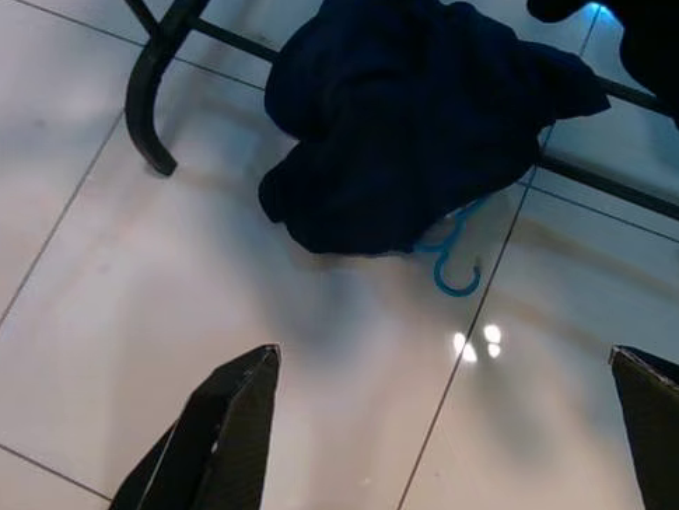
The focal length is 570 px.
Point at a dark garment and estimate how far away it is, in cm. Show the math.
Position in the image: (416, 104)
Edges: (320, 8), (473, 198)
Size in pixels = √((473 - 320)² + (198 - 8)²) = 244 px
Actual size ≈ 28.8 cm
Distance from the camera = focal length × actual size / size in pixels = 570 × 28.8 / 244 = 67.3 cm
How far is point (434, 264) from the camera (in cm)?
73.0
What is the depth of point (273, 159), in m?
0.79
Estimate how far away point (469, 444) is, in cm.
66.6
